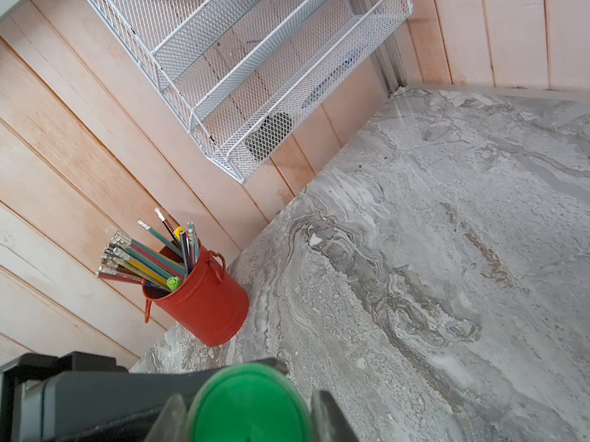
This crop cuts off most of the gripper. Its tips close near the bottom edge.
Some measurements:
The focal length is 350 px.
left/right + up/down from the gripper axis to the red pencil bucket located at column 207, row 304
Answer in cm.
6.0 cm left; 20.8 cm down
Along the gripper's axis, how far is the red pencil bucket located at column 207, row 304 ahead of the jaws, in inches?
11.4 in
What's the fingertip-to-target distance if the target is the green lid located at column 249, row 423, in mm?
8 mm
